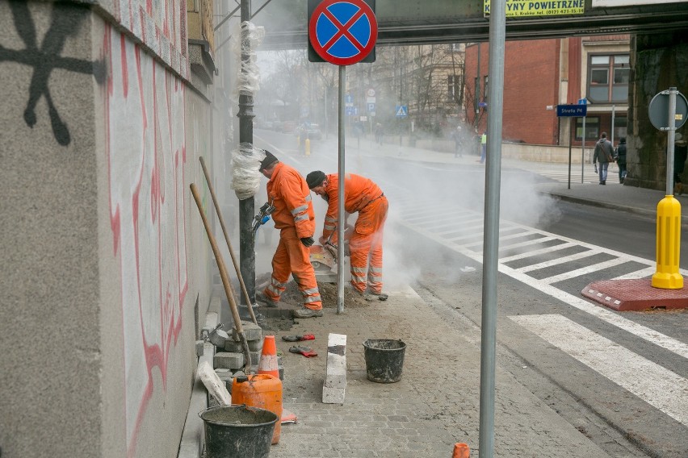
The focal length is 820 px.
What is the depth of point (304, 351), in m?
6.852
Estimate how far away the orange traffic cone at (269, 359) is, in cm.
489.5
